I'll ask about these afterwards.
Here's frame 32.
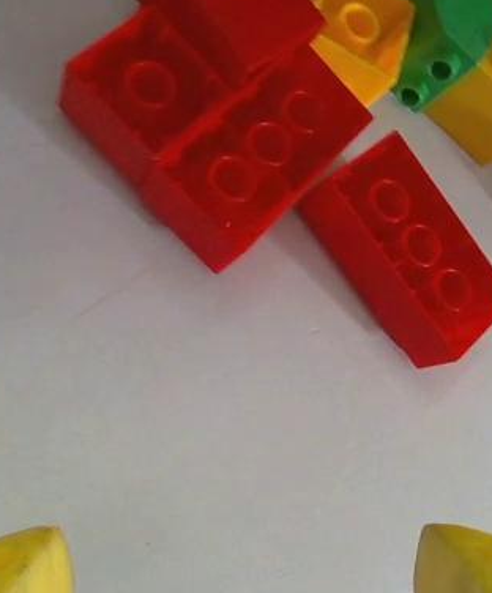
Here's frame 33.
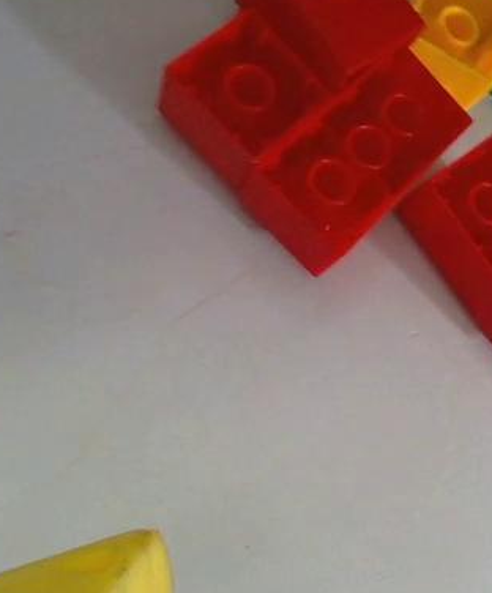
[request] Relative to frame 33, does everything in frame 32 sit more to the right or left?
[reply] left
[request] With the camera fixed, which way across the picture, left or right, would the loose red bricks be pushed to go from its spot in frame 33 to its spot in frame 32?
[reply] left
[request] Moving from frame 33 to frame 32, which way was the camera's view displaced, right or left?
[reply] right
